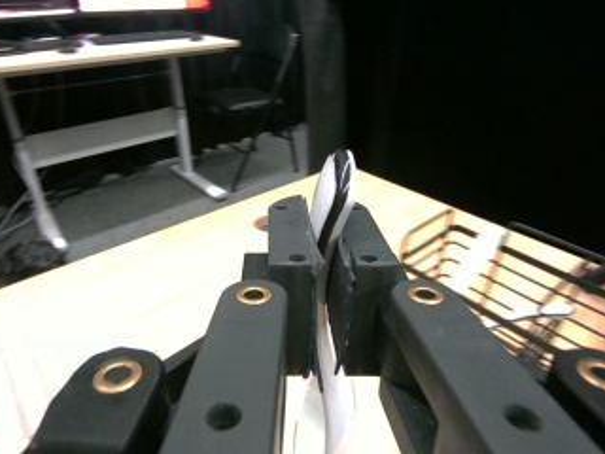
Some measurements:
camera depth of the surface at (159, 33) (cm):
178.6
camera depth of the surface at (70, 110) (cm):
190.0
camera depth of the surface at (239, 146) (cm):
256.5
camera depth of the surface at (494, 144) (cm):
114.4
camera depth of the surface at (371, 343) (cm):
8.8
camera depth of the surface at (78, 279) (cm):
48.7
